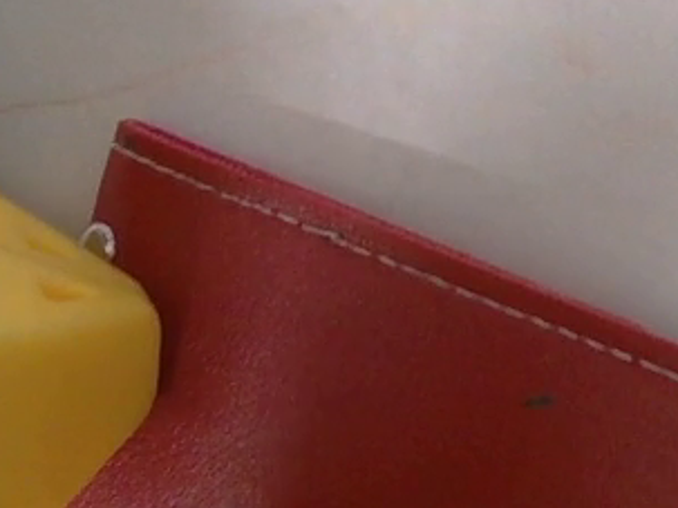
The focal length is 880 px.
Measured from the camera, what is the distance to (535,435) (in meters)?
0.096

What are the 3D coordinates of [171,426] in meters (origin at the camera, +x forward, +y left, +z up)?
(0.105, 0.020, -0.021)

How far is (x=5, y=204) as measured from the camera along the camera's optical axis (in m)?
0.103

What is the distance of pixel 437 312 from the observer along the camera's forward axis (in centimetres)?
9.7

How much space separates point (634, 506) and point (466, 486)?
18 millimetres

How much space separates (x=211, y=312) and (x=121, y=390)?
1.4 centimetres

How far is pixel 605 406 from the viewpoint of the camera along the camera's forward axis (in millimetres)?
94

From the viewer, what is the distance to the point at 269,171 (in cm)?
11.2

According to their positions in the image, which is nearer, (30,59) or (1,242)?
(1,242)

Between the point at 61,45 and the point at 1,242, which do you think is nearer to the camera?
the point at 1,242

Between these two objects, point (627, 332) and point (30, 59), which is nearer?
point (627, 332)

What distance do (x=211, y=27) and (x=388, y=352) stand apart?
0.151ft

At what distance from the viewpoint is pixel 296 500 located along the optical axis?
0.335ft

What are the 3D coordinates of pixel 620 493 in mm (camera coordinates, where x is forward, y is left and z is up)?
(94, -30, -26)

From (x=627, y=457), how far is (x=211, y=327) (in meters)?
0.049

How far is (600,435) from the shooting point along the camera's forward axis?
94mm

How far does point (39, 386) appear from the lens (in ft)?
0.263

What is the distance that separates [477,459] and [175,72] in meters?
0.060

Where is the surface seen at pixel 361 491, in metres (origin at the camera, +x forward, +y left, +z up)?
(0.100, -0.003, -0.028)

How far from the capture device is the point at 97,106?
0.380 feet

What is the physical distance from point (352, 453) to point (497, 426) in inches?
0.66
